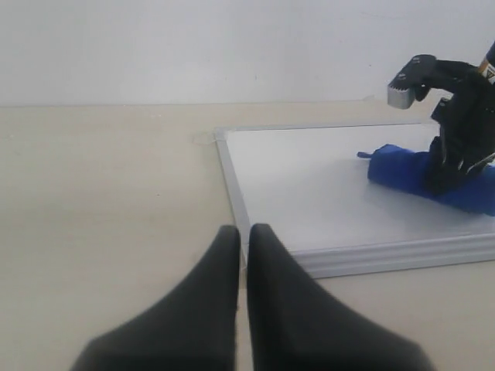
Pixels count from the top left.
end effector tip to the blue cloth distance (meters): 0.38
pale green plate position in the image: not in frame
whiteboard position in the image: (309, 193)
